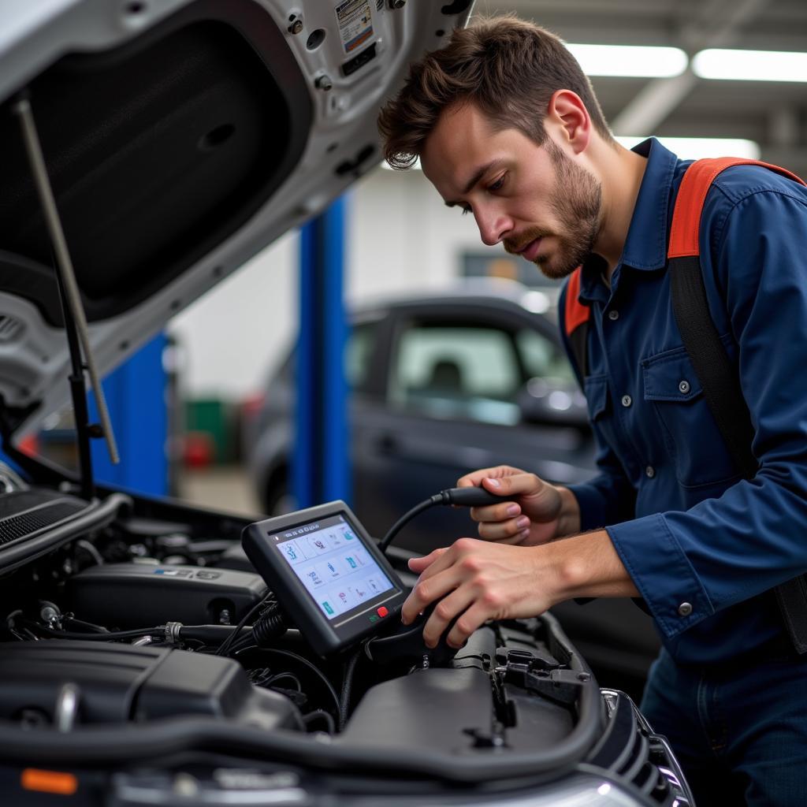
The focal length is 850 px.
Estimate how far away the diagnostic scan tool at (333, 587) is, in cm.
112.6
